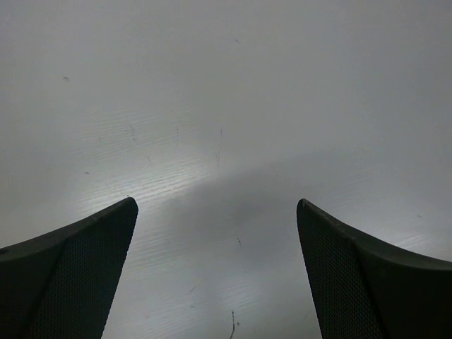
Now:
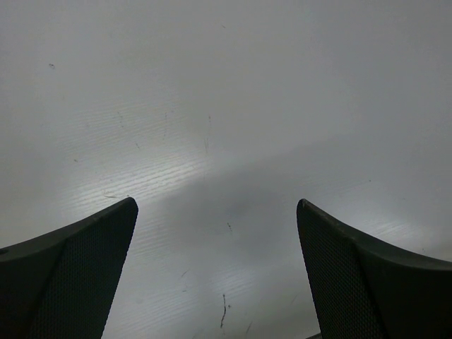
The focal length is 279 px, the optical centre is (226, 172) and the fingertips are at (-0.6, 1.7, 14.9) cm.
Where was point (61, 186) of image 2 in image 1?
[71, 198]
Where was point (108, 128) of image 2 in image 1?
[120, 141]
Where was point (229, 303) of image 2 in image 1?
[238, 320]
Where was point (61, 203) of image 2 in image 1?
[70, 214]
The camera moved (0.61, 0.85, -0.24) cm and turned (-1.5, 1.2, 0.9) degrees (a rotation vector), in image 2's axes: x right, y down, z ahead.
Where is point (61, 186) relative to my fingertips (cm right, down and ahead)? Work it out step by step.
In image 1: (71, 198)
Lens distortion: small
Without the rotation = (71, 198) rotated by (1.5, -1.2, -0.9) degrees = (64, 193)
Parallax in y = 193 - 186 = 7 px, too small to triangulate
Estimated depth ≈ 32.1 cm
Right of the camera ≈ -19.2 cm
Down from the camera ≈ 1.7 cm
Offset = (right, down, depth) - fingertips = (-19.2, 1.7, 32.1) - (-0.6, 1.7, 14.9) = (-18.6, 0.0, 17.2) cm
Would the fingertips close on that exact spot? no
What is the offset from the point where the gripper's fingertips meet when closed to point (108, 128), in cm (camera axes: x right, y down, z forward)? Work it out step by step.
In image 1: (120, 141)
Lens distortion: small
Without the rotation = (120, 141) rotated by (1.5, -1.2, -0.9) degrees = (112, 135)
Parallax in y = 135 - 128 = 7 px, too small to triangulate
Estimated depth ≈ 33.2 cm
Right of the camera = (x - centre x) × depth / focal length = (108 - 226) × 33.2 / 279 = -14.0 cm
Down from the camera = (y - centre y) × depth / focal length = (128 - 172) × 33.2 / 279 = -5.2 cm
Offset = (right, down, depth) - fingertips = (-14.0, -5.2, 33.2) - (-0.6, 1.7, 14.9) = (-13.4, -6.9, 18.3) cm
Would the fingertips close on that exact spot? no
